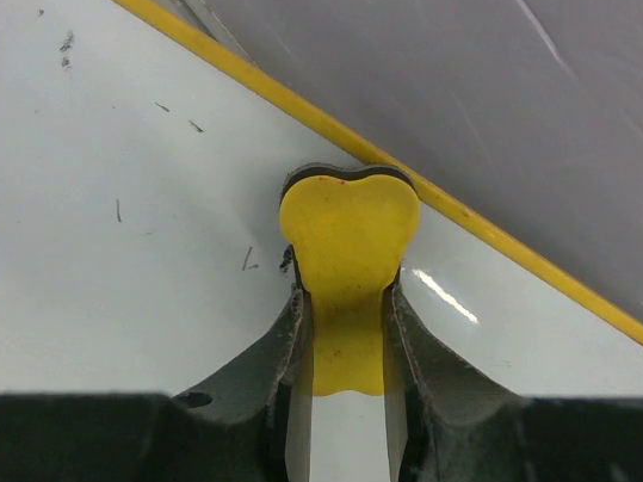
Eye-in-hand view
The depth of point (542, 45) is 7.1 inches.
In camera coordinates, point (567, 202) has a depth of 8.7 inches.
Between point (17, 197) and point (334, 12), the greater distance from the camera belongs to point (334, 12).
